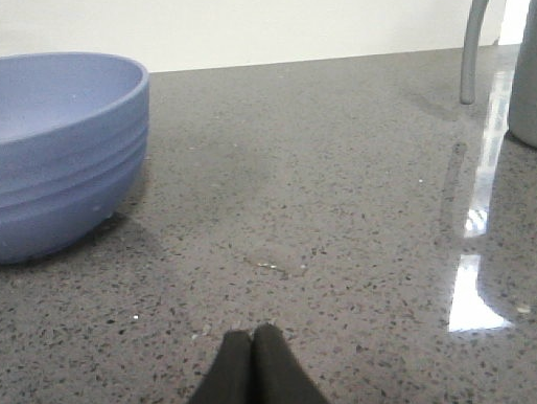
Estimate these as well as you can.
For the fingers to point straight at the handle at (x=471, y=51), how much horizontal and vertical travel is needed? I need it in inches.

5.5 to the right, 2.3 up

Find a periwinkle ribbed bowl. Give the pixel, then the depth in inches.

(x=23, y=155), 7.4 inches

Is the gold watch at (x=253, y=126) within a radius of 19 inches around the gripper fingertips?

not in the image

